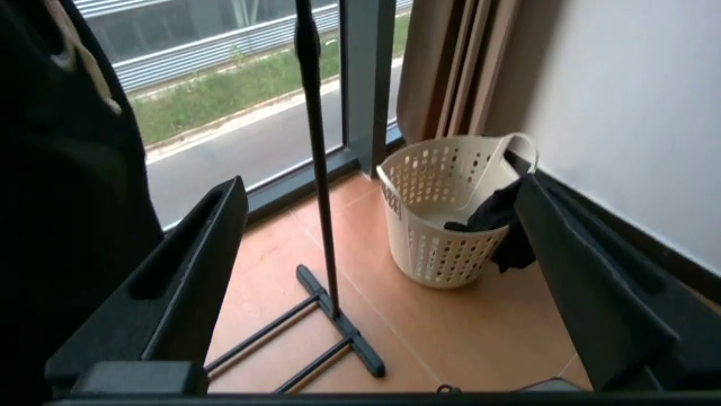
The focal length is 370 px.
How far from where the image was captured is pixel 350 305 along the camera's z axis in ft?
3.722

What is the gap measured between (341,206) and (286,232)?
0.752ft

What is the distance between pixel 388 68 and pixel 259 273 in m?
0.772

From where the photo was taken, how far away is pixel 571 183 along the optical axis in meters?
1.384

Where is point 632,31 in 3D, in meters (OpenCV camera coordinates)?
(0.764, -0.476, 1.004)

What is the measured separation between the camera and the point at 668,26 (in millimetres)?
940

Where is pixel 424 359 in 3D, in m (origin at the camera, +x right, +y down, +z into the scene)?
(0.195, 0.456, 1.061)

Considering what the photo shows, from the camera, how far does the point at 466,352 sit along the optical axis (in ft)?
3.557

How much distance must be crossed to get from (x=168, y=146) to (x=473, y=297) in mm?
1061

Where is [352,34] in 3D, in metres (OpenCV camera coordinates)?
(-0.017, -0.533, 1.155)

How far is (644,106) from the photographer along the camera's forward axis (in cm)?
106.9

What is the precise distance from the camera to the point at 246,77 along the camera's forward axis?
1.113 m

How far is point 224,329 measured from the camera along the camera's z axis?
1056 mm

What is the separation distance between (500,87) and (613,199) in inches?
22.57

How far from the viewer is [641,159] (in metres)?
1.144

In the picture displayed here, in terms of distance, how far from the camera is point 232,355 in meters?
1.009

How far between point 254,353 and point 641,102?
1.344 meters

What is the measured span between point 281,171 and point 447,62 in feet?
2.309
